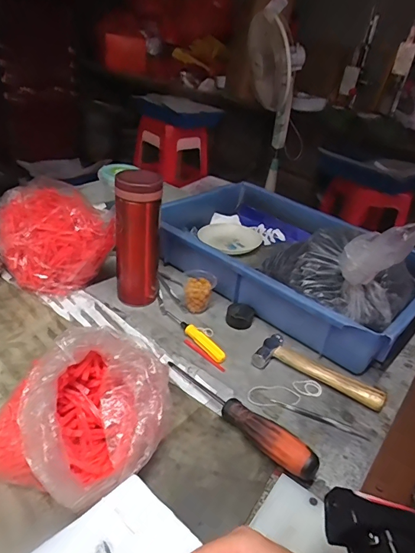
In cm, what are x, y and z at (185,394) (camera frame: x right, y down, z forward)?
(-2.5, 13.5, 45.5)

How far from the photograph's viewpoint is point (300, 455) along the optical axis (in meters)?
0.370

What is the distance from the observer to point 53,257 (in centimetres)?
54.9

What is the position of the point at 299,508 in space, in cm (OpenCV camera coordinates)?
(8.1, 20.6, 35.3)

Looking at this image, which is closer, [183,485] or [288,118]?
[183,485]

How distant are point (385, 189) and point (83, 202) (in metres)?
1.655

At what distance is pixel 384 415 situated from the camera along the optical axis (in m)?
0.453

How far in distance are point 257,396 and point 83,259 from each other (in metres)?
0.297

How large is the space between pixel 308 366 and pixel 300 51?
204.4 cm

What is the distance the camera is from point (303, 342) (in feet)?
1.804

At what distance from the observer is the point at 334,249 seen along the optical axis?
0.534 m

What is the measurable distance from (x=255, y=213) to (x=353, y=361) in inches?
17.02

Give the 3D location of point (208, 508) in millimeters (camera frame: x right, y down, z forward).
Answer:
(1, 202, 347)

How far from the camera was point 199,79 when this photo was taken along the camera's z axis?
259.0cm

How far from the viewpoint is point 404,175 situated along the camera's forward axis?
1779 millimetres

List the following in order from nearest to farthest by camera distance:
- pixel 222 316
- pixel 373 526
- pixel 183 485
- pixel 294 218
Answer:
pixel 373 526 → pixel 183 485 → pixel 222 316 → pixel 294 218

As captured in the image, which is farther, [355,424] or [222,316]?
[222,316]

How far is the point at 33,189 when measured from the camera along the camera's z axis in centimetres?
62.8

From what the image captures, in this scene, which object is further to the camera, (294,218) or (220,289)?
(294,218)

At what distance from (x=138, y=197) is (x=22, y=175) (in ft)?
8.106

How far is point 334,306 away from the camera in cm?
49.6

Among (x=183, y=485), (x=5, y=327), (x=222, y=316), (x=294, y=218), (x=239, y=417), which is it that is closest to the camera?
(x=183, y=485)

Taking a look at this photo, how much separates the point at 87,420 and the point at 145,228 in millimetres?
253
